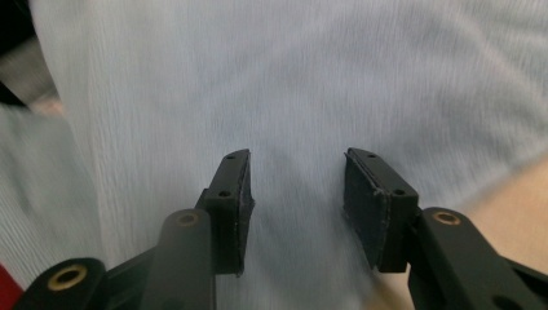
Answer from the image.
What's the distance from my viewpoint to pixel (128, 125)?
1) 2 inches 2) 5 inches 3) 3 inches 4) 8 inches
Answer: 2
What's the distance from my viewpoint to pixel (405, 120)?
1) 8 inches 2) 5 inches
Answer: 2
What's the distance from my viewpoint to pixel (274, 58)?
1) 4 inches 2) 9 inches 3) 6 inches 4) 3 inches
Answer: 3
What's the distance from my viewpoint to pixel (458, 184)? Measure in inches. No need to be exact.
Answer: 4 inches.
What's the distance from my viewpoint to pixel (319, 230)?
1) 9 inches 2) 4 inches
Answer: 2
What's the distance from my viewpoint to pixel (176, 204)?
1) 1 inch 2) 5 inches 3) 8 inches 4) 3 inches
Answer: 2
